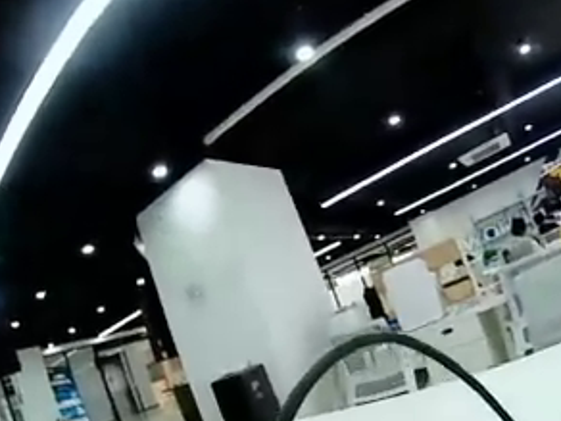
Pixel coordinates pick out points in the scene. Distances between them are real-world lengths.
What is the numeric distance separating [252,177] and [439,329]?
2134 millimetres

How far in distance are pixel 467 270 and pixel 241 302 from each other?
177.9 cm

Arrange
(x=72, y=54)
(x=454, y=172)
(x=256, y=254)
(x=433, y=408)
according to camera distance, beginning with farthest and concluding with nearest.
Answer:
(x=454, y=172), (x=256, y=254), (x=72, y=54), (x=433, y=408)

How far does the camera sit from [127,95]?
9.295ft

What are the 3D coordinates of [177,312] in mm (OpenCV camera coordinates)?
(-887, 867, 3347)

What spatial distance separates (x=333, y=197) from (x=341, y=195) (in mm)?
103

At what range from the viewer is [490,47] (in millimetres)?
3555

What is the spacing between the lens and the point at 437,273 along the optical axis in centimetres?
298.7

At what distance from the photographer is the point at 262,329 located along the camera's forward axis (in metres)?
2.892

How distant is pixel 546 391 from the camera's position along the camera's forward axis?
61.7cm

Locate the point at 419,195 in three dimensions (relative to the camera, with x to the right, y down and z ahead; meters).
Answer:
(1.877, -0.243, 5.288)

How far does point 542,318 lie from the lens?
121.1 cm

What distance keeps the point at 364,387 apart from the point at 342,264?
2.394m

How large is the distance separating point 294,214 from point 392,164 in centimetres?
187.3

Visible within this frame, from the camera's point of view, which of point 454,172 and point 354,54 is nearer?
point 354,54

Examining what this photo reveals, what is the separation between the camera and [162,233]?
353.0 cm

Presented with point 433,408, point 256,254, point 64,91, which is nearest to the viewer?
point 433,408

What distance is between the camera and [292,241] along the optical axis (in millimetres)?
3690

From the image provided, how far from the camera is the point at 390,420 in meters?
0.897

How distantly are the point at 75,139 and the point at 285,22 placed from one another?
1.850 metres

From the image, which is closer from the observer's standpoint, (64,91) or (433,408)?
(433,408)

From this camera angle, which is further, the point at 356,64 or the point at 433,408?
the point at 356,64

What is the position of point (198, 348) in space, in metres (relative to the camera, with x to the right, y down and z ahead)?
(-0.676, 1.136, 3.175)
